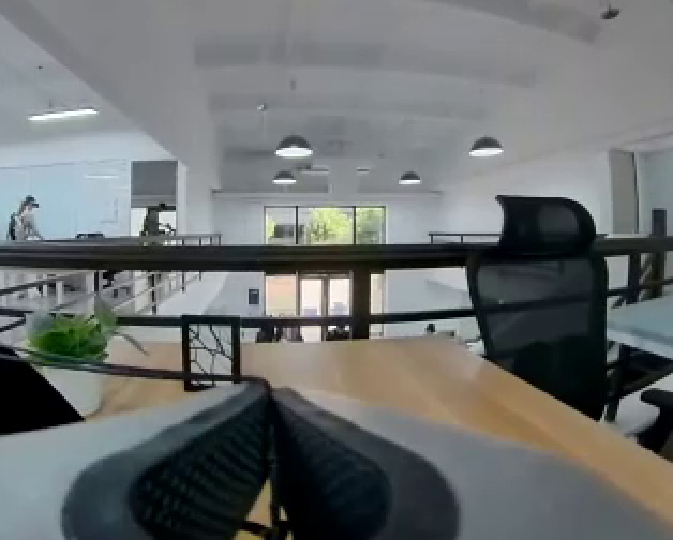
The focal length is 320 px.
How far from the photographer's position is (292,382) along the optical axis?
25.57 inches

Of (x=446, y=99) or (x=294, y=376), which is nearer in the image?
(x=294, y=376)

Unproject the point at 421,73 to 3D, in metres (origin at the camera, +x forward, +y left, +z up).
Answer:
(4.401, -1.385, 2.881)

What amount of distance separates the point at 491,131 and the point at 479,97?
3.092 feet

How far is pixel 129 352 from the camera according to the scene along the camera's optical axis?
698mm

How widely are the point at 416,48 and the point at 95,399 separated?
4924 millimetres

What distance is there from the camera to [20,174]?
11.893 feet

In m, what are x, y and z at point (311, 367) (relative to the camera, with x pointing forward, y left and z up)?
(0.736, 0.051, -0.223)

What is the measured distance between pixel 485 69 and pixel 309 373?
5.43 m

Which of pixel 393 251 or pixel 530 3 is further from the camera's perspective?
pixel 530 3

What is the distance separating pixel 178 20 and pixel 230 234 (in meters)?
4.24

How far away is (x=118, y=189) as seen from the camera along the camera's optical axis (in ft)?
14.15

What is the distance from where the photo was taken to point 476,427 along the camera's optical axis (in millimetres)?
506

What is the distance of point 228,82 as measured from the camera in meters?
4.08

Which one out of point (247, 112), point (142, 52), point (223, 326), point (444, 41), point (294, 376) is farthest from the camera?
point (247, 112)

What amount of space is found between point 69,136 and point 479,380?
20.023ft

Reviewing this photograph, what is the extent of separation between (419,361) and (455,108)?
5937mm

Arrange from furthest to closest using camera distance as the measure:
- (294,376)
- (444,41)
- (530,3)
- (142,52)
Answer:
(444,41), (530,3), (142,52), (294,376)

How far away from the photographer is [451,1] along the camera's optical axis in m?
2.99

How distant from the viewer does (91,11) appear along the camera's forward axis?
4.182 ft

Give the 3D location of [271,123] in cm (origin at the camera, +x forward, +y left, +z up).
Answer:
(538.7, 111.8, 265.7)

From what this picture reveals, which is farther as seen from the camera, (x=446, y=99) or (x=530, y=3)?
(x=446, y=99)

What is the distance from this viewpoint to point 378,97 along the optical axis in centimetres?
497.9
